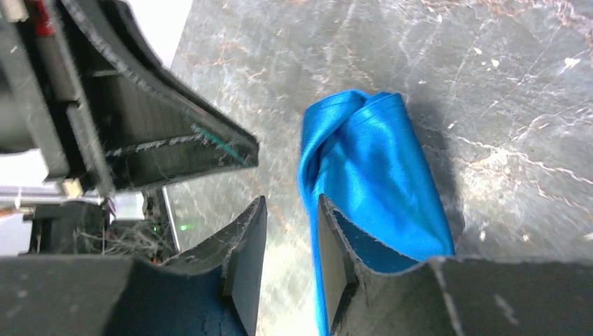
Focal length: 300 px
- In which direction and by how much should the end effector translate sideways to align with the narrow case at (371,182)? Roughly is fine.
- 0.04 metres to the right.
